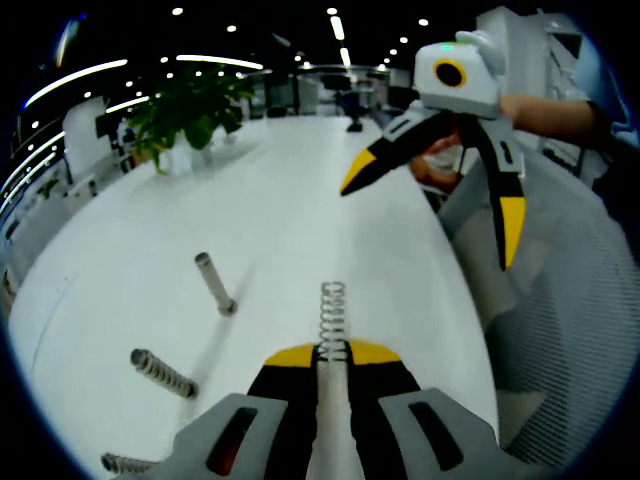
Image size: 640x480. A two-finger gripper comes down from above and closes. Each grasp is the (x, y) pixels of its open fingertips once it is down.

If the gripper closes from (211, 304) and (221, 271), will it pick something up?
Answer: Yes

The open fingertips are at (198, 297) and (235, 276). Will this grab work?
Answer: Yes

